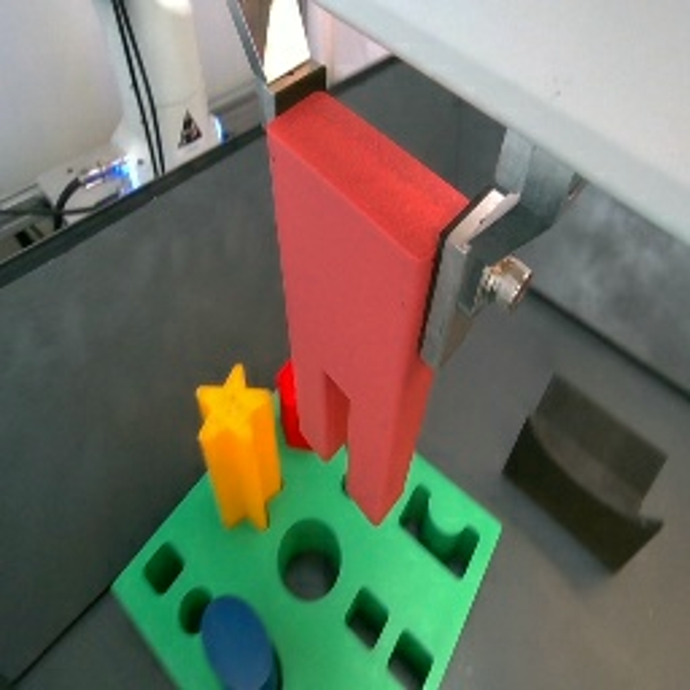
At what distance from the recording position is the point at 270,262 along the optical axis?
471 mm

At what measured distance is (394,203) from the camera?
11.8cm

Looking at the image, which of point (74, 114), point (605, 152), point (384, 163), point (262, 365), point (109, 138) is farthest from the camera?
point (109, 138)

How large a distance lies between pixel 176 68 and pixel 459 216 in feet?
1.748

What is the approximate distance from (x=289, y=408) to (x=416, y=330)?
9.92 inches

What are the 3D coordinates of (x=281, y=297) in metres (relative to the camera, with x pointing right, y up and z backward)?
(-0.062, 0.042, -0.477)

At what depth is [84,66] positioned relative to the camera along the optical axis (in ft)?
2.413

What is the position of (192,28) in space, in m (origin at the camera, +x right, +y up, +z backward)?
(-0.181, 0.301, -0.525)

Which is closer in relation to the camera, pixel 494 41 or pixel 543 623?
pixel 494 41

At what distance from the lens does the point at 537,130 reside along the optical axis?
0.067 metres

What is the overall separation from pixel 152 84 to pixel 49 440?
360 millimetres

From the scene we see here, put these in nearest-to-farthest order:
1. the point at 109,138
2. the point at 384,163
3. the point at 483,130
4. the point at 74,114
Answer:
the point at 384,163, the point at 483,130, the point at 74,114, the point at 109,138

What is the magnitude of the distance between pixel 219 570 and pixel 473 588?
8.00 inches

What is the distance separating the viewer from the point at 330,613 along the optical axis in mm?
323

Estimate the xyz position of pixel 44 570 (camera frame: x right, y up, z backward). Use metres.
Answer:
(-0.242, -0.138, -0.346)

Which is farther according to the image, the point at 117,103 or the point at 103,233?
the point at 117,103

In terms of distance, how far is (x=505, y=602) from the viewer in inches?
14.93

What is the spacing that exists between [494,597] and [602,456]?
0.175 metres

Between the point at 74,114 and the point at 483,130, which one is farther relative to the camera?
the point at 74,114

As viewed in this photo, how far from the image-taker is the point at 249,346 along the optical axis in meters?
0.454

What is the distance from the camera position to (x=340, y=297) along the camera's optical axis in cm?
14.5

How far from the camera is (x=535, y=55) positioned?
6.4 centimetres

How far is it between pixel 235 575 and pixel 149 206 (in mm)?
266
